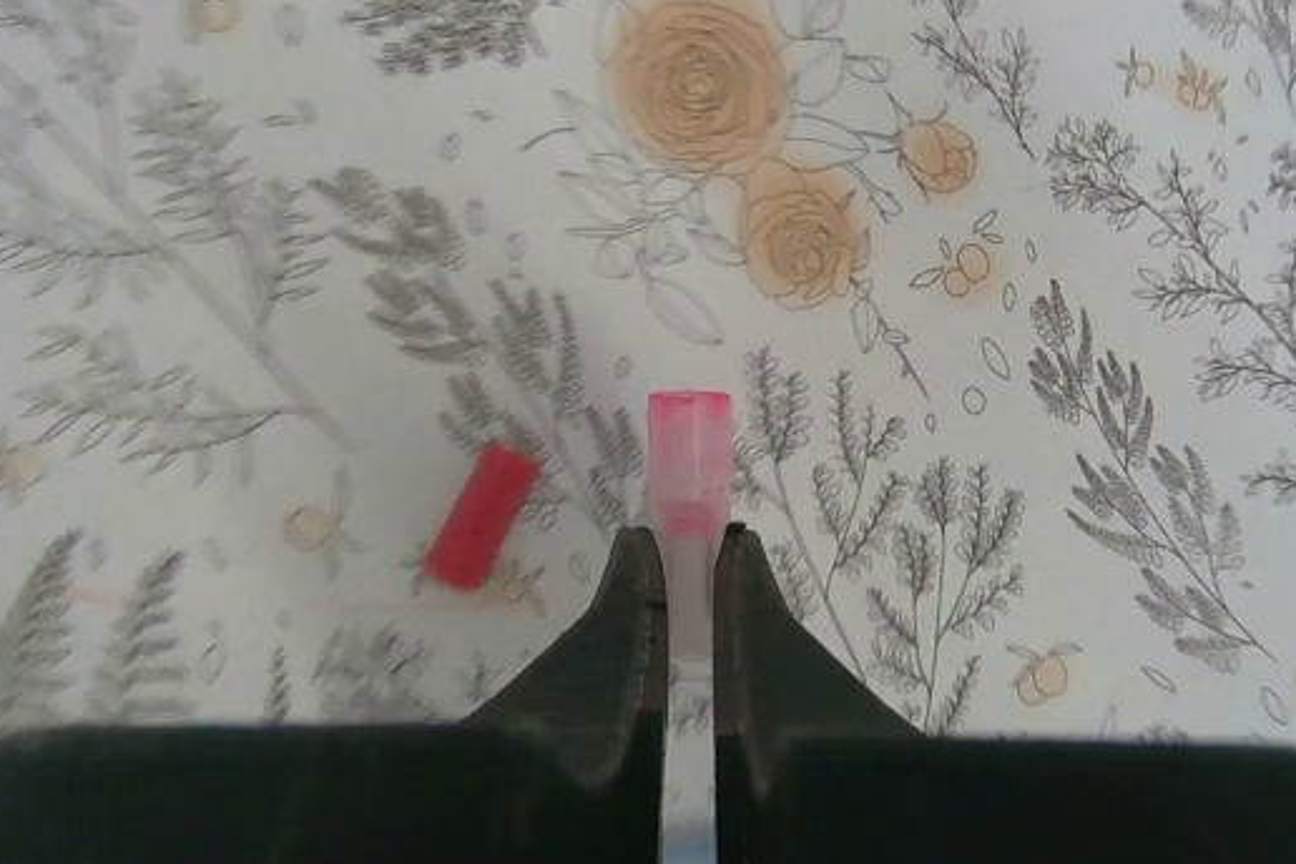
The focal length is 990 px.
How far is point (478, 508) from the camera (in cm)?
20.5
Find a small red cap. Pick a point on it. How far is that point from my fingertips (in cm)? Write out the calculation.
Where the fingertips would meet: pixel (697, 552), depth: about 14.9 cm
Small red cap: pixel (463, 553), depth: about 20.5 cm
Forward = object depth - fingertip depth = 20.5 - 14.9 = 5.6 cm
Right of the fingertips: about -4.9 cm
Down from the fingertips: about 0.8 cm
Distance = sqrt(forward^2 + right^2 + down^2) = sqrt(5.6^2 + (-4.9)^2 + 0.8^2) = 7.5 cm
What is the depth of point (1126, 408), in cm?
23.9
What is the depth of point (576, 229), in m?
0.21
